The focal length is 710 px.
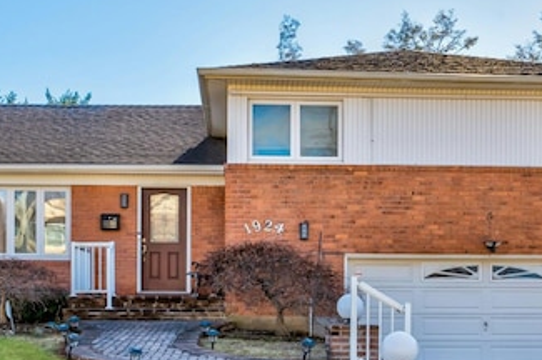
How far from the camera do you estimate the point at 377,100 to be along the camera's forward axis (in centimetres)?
1258

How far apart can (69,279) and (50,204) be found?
168 centimetres

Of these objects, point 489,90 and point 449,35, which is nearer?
point 489,90

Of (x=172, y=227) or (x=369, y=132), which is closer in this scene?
(x=369, y=132)

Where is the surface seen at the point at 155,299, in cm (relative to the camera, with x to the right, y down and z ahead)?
(-231, 240, 1423)

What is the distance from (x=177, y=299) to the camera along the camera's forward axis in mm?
14418

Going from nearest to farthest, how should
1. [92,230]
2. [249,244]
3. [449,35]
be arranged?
[249,244], [92,230], [449,35]

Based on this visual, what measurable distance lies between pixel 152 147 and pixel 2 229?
367cm

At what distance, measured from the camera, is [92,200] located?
15209 mm

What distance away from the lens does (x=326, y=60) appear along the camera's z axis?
13.4 meters

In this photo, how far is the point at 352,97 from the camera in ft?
41.2

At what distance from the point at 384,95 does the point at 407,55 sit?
2363mm

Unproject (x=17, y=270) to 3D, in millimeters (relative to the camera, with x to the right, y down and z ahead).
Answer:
(-4505, 1618, 12598)

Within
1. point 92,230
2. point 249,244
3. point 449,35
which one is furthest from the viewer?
point 449,35

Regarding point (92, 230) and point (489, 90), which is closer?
point (489, 90)

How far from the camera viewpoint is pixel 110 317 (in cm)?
1332

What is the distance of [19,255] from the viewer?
594 inches

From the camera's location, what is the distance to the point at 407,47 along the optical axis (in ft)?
112

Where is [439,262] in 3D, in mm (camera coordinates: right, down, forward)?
(2984, 1462, 12457)

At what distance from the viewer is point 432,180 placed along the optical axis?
12.5m

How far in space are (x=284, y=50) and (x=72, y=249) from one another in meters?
23.4

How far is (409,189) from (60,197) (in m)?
7.52

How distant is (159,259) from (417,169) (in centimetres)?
604
